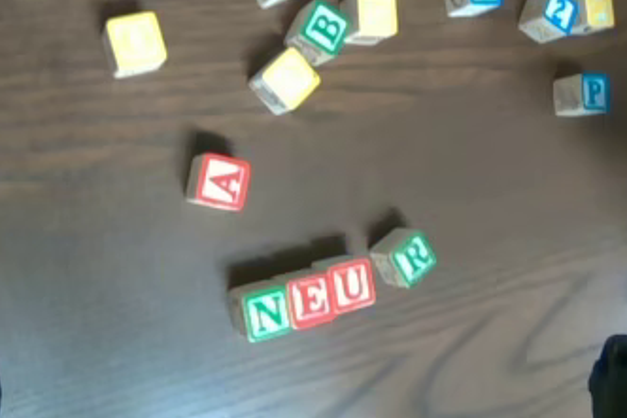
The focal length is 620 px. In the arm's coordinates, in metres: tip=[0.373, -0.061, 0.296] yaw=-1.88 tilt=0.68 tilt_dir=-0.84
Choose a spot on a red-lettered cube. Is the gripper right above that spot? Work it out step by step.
Red-lettered cube: at (220, 174)
Going straight down, the gripper lands at: (97, 261)
Error right in the picture ≈ 0.067 m
Error up in the picture ≈ 0.054 m
Picture right, in the arm's axes = (cos(yaw), sin(yaw)) = (cos(-1.88), sin(-1.88)) = (-0.304, -0.953)
Picture up, in the arm's axes = (-sin(yaw), cos(yaw)) = (0.953, -0.304)
Move = error right × picture right + error up × picture up = 0.067 × (-0.304, -0.953) + 0.054 × (0.953, -0.304) = (0.031, -0.080) m
Goal = tip + move = (0.373, -0.061) + (0.031, -0.080) = (0.404, -0.141) m
Distance to move = √(0.031² + (-0.080)²) = 0.086 m
Lined up (within 0.02 m)? 0.086 ≥ 0.02, so no
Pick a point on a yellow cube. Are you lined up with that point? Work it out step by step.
Yellow cube: at (136, 46)
Going straight down, the gripper lands at: (97, 261)
Error right in the picture ≈ 0.013 m
Error up in the picture ≈ 0.127 m
Picture right, in the arm's axes = (cos(yaw), sin(yaw)) = (cos(-1.88), sin(-1.88)) = (-0.304, -0.953)
Picture up, in the arm's axes = (-sin(yaw), cos(yaw)) = (0.953, -0.304)
Move = error right × picture right + error up × picture up = 0.013 × (-0.304, -0.953) + 0.127 × (0.953, -0.304) = (0.117, -0.051) m
Goal = tip + move = (0.373, -0.061) + (0.117, -0.051) = (0.490, -0.112) m
Distance to move = √(0.117² + (-0.051)²) = 0.128 m
Lined up (within 0.02 m)? 0.128 ≥ 0.02, so no
